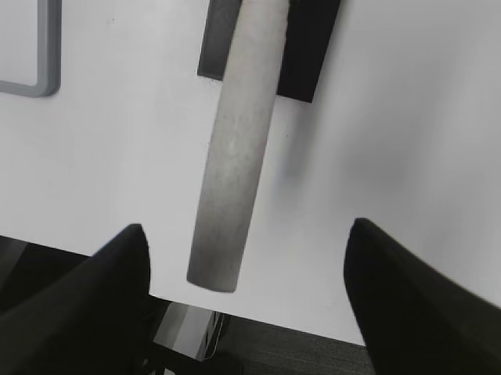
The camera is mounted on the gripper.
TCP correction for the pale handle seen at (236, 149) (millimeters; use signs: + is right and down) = (-4, -29)
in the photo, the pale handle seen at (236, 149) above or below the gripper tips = above
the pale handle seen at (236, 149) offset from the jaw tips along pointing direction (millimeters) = 17
